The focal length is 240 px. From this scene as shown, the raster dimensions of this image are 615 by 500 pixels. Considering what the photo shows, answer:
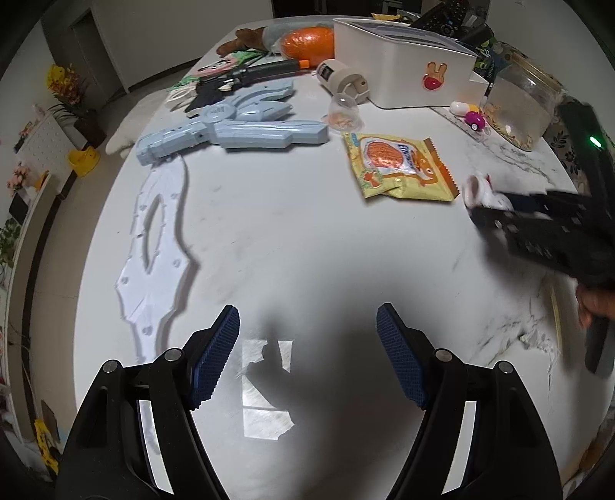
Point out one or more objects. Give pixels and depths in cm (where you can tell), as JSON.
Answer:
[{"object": "white foam cutout", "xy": [154, 246], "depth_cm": 18.5}, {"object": "rabbit sticker", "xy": [434, 80], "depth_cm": 22.6}, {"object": "blue toy blaster", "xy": [230, 127], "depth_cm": 21.2}, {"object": "white toy", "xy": [478, 189], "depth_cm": 17.3}, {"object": "glass jar", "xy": [519, 107]}, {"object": "clear dome cup", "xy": [343, 112]}]

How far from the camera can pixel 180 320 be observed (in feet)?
0.526

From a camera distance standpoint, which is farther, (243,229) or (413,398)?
(243,229)

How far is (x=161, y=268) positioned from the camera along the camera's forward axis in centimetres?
17.0

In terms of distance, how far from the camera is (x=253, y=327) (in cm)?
15.8

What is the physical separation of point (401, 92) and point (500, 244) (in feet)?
0.720

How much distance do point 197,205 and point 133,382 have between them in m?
0.180

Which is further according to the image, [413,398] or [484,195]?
[484,195]

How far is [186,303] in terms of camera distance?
16.7 centimetres

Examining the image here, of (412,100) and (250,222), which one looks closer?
(250,222)

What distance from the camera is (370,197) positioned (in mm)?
200

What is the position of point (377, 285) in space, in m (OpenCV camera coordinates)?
(0.050, 0.026, 0.167)

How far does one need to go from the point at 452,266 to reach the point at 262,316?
0.508 feet

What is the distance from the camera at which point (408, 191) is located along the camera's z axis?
0.182 m

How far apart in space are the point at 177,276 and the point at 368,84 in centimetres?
30.5

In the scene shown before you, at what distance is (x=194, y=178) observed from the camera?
22.3 centimetres

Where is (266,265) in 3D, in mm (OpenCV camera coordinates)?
(-33, 12, 177)

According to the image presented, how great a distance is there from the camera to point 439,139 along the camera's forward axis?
236 mm
